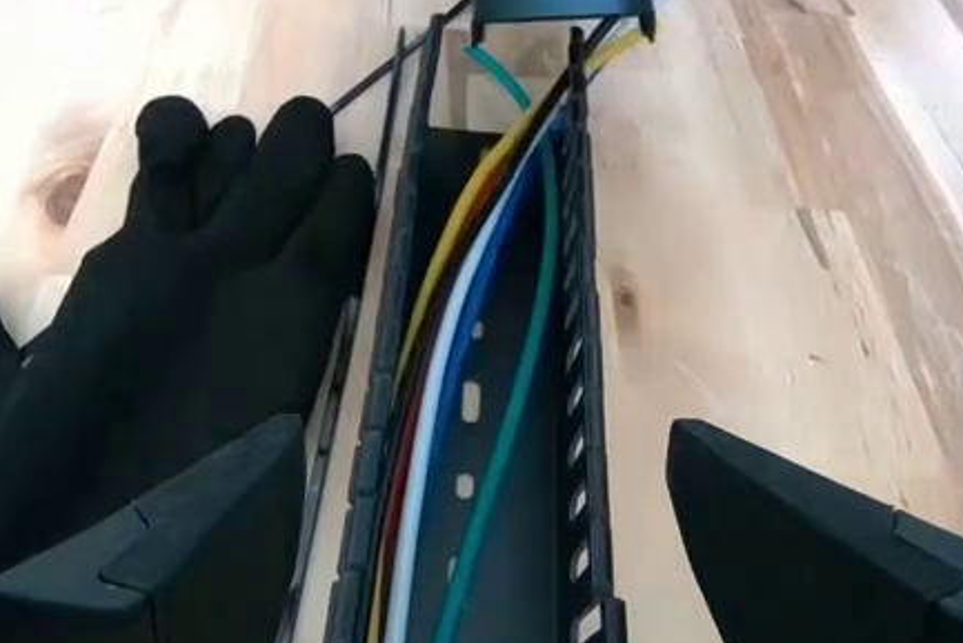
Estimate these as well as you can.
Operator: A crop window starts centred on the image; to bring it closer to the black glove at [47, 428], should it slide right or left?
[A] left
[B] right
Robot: [A] left
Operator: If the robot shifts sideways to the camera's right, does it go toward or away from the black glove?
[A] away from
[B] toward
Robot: [A] away from
